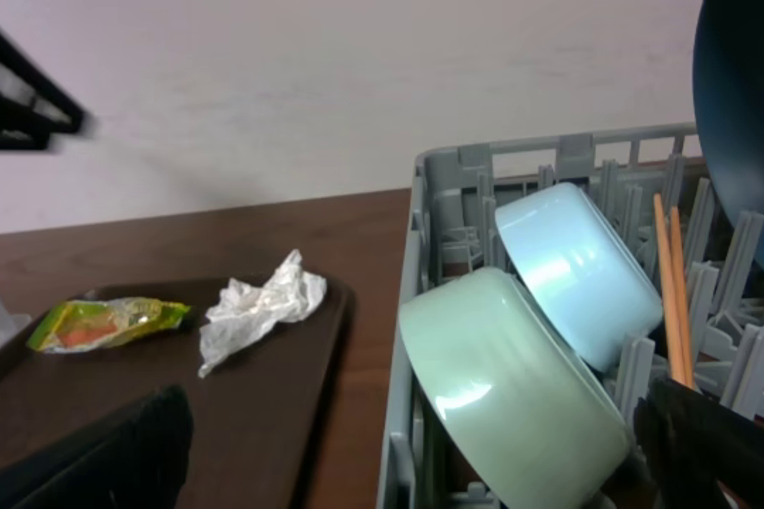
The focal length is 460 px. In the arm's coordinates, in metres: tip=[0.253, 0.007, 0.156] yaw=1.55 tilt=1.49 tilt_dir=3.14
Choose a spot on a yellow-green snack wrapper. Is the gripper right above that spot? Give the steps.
Yellow-green snack wrapper: pixel (87, 325)
Going straight down, the gripper lands: below the image
Gap right in the image ~ -0.310 m
Gap up in the image ~ 0.251 m
Image right, in the arm's axes = (cos(yaw), sin(yaw)) = (cos(1.55), sin(1.55)) = (0.021, 1.000)
Image up, in the arm's axes = (-sin(yaw), cos(yaw)) = (-1.000, 0.021)
Move = gap right * image right + gap up * image up = -0.310 * (0.021, 1.000) + 0.251 * (-1.000, 0.021) = (-0.258, -0.305) m
Goal = tip + move = (0.253, 0.007) + (-0.258, -0.305) = (-0.005, -0.298) m
Distance to move = sqrt((-0.258)**2 + (-0.305)**2) = 0.399 m
Lined up (within 0.02 m)? 0.399 >= 0.02, so no
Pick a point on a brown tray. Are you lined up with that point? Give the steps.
Brown tray: pixel (33, 395)
Going straight down, the gripper lands: below the image
Gap right in the image ~ -0.322 m
Gap up in the image ~ 0.187 m
Image right, in the arm's axes = (cos(yaw), sin(yaw)) = (cos(1.55), sin(1.55)) = (0.021, 1.000)
Image up, in the arm's axes = (-sin(yaw), cos(yaw)) = (-1.000, 0.021)
Move = gap right * image right + gap up * image up = -0.322 * (0.021, 1.000) + 0.187 * (-1.000, 0.021) = (-0.194, -0.318) m
Goal = tip + move = (0.253, 0.007) + (-0.194, -0.318) = (0.059, -0.311) m
Distance to move = sqrt((-0.194)**2 + (-0.318)**2) = 0.373 m
Lined up (within 0.02 m)? 0.373 >= 0.02, so no
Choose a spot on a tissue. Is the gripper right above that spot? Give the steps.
Tissue: pixel (252, 306)
Going straight down, the gripper lands: below the image
Gap right in the image ~ -0.155 m
Gap up in the image ~ 0.248 m
Image right, in the arm's axes = (cos(yaw), sin(yaw)) = (cos(1.55), sin(1.55)) = (0.021, 1.000)
Image up, in the arm's axes = (-sin(yaw), cos(yaw)) = (-1.000, 0.021)
Move = gap right * image right + gap up * image up = -0.155 * (0.021, 1.000) + 0.248 * (-1.000, 0.021) = (-0.251, -0.150) m
Goal = tip + move = (0.253, 0.007) + (-0.251, -0.150) = (0.002, -0.143) m
Distance to move = sqrt((-0.251)**2 + (-0.150)**2) = 0.292 m
Lined up (within 0.02 m)? 0.292 >= 0.02, so no
